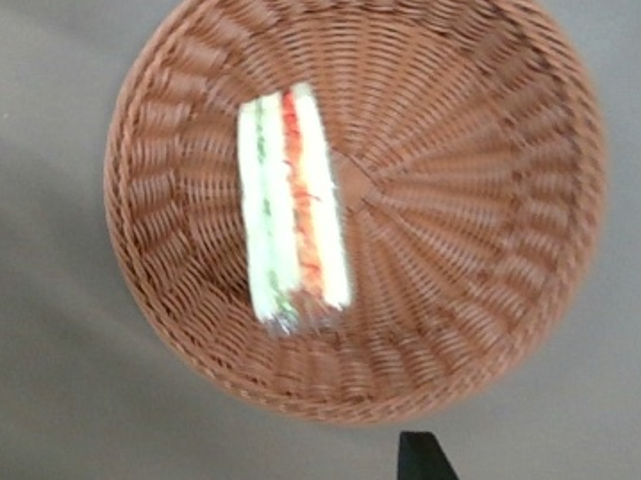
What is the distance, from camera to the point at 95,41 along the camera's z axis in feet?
1.444

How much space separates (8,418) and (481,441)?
1.117 ft

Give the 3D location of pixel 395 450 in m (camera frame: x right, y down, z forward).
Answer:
(0.052, 0.150, 0.504)

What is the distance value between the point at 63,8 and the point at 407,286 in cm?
29.1

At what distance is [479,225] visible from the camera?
460 millimetres

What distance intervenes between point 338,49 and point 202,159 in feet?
0.365

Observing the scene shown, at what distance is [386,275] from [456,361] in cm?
6.9

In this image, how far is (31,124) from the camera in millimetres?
448

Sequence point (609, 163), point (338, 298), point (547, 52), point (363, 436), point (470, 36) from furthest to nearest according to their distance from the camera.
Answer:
point (363, 436)
point (609, 163)
point (470, 36)
point (547, 52)
point (338, 298)

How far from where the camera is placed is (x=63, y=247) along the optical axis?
46.6 cm

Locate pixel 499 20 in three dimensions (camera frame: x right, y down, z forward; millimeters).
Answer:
(102, -126, 405)

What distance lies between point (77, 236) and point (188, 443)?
0.554ft

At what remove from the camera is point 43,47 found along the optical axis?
43.9cm

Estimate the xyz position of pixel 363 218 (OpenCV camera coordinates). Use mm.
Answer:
(27, -14, 455)

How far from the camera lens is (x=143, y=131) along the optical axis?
41.2cm

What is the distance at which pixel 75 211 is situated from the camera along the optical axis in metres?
0.461

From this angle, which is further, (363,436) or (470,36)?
(363,436)

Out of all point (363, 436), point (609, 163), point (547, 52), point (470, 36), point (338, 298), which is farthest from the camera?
point (363, 436)

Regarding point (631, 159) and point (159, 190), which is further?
point (631, 159)

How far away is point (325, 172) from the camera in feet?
1.264

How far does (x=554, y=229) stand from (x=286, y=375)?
18.9 centimetres

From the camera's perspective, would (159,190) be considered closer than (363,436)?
Yes

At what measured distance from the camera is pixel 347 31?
433 millimetres
